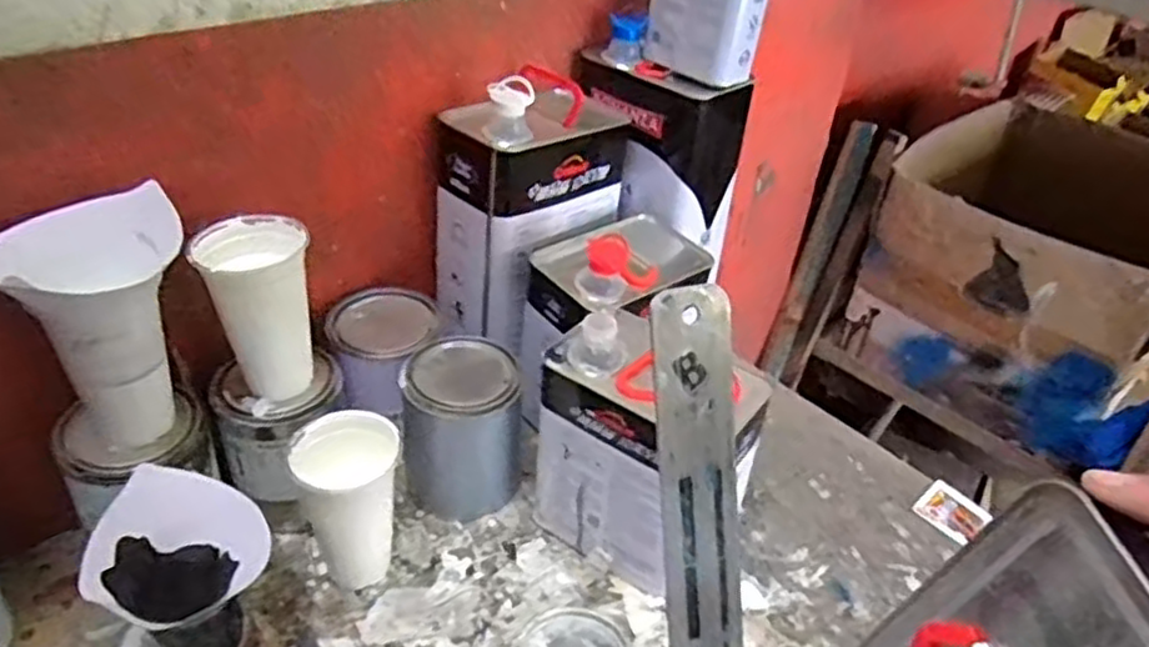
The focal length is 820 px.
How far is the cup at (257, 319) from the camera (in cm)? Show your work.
Edge pixels: (224, 219), (305, 391)
Actual size ≈ 15.6 cm
Apparent size = √((305 - 224)² + (391 - 219)²) = 190 px
Distance from the camera = focal length × actual size / apparent size = 820 × 15.6 / 190 = 67.3 cm
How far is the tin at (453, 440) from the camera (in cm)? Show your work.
Edge pixels: (459, 335), (469, 521)
Actual size ≈ 17.1 cm
Apparent size = √((469 - 459)² + (521 - 335)²) = 186 px
Distance from the camera = focal length × actual size / apparent size = 820 × 17.1 / 186 = 75.4 cm
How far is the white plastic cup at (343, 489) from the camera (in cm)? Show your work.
Edge pixels: (359, 410), (342, 587)
Actual size ≈ 14.7 cm
Apparent size = √((359 - 342)² + (587 - 410)²) = 178 px
Distance from the camera = focal length × actual size / apparent size = 820 × 14.7 / 178 = 67.7 cm
